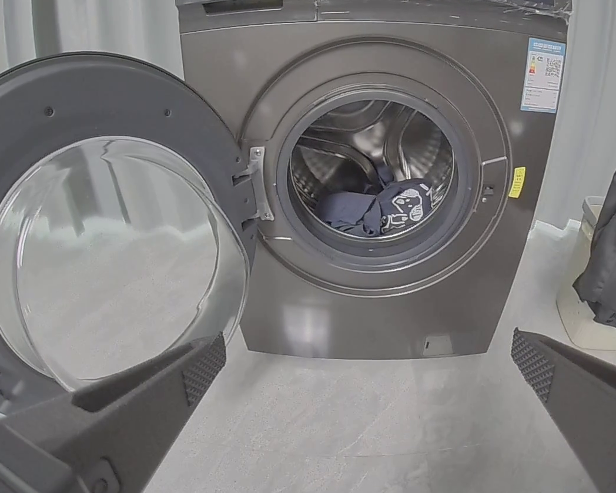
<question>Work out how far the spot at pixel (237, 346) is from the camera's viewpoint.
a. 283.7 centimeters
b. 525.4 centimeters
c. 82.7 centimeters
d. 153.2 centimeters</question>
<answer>c.</answer>
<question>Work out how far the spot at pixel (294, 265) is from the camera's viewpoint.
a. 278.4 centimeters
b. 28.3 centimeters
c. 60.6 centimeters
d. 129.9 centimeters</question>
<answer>c.</answer>
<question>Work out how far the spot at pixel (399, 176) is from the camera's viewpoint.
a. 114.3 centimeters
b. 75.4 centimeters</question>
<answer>b.</answer>
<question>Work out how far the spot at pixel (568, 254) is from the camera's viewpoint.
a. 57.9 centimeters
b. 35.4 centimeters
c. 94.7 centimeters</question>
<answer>c.</answer>
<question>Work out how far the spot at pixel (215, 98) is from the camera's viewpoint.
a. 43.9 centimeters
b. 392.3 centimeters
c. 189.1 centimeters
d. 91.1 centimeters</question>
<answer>a.</answer>
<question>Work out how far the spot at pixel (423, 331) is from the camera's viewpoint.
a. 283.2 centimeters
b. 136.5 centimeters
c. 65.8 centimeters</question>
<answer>c.</answer>
